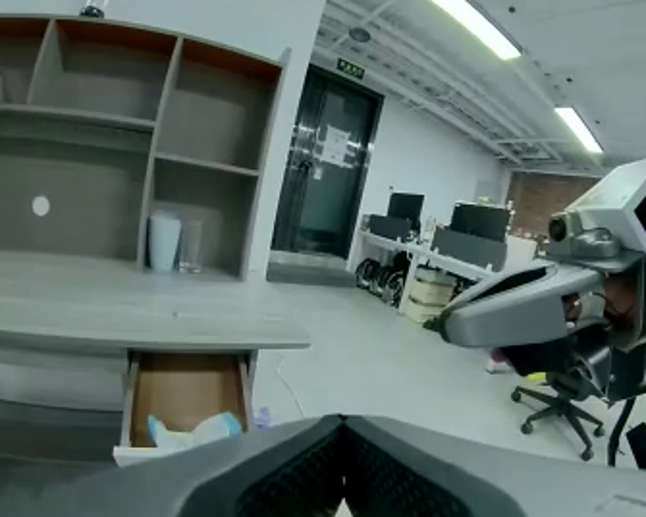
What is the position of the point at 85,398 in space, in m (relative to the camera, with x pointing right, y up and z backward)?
(-0.651, -0.367, -0.626)

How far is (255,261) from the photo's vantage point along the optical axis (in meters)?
0.892

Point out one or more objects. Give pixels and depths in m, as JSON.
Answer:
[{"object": "drawer", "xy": [184, 402], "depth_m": 0.454}]

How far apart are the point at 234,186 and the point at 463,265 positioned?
2.110 meters

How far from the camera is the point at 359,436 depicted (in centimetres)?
9.0

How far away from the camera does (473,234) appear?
2.451 m

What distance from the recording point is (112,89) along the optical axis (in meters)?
0.615

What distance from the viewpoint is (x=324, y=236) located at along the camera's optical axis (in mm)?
3910

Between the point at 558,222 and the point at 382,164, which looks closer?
the point at 558,222

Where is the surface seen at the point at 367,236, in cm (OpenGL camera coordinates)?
(57.4, 29.2, -374.3)

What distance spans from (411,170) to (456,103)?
3.829ft

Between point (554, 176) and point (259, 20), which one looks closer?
point (259, 20)

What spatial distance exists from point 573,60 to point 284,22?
302.6 cm

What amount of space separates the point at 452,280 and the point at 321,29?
3.108 metres

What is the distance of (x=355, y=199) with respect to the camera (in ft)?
12.975

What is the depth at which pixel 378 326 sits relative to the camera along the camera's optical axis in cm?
260.0

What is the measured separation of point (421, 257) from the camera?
304.9 centimetres

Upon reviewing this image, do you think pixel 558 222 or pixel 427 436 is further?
pixel 558 222
